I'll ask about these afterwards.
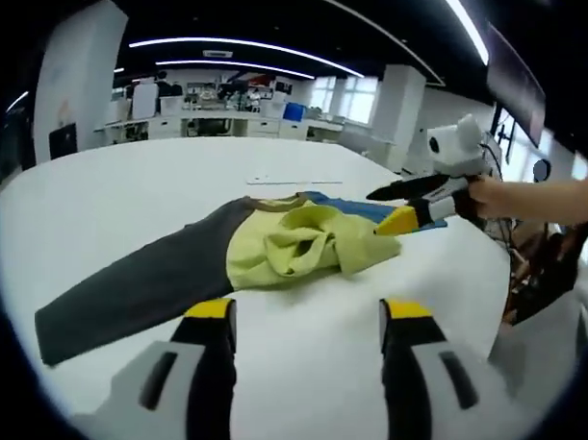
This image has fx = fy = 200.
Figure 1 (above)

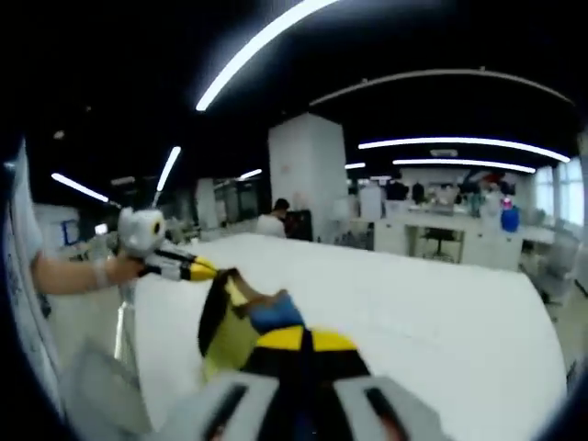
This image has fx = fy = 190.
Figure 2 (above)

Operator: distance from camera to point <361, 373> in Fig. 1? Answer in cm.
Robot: 15.2 centimeters
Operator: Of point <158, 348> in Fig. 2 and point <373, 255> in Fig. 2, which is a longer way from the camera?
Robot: point <373, 255> in Fig. 2
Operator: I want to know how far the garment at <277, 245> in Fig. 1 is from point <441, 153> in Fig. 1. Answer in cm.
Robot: 24.6 centimeters
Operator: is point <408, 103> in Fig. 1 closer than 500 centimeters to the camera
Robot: yes
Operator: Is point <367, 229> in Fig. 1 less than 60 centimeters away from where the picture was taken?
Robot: yes
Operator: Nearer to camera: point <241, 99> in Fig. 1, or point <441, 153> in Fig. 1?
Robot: point <441, 153> in Fig. 1
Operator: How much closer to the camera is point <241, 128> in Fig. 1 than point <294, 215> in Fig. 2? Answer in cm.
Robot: 47.9 centimeters
